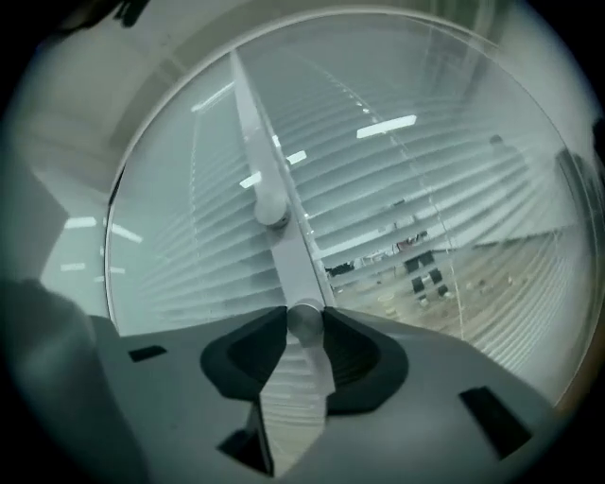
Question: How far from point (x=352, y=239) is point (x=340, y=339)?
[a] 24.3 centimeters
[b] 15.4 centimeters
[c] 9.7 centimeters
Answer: c

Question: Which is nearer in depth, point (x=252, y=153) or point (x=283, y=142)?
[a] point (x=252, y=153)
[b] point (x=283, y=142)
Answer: a

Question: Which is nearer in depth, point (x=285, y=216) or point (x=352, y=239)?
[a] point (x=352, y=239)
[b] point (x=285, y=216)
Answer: b

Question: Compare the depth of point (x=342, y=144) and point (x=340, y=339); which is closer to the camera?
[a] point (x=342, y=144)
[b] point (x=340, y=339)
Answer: b

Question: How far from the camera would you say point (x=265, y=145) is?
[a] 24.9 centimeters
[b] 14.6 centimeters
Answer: b

